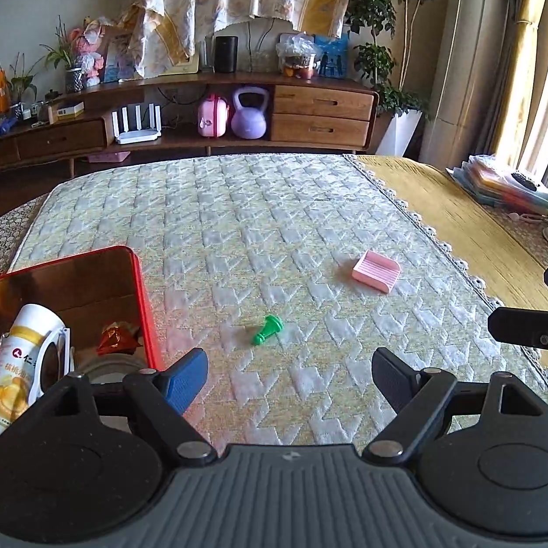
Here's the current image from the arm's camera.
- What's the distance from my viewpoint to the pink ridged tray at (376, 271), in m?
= 0.326
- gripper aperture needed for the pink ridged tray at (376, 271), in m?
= 0.046
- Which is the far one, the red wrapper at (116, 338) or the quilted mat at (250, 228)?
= quilted mat
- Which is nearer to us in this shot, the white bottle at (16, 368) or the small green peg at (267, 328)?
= white bottle
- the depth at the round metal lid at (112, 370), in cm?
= 18.0
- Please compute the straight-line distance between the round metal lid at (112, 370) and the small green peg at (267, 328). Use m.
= 0.121
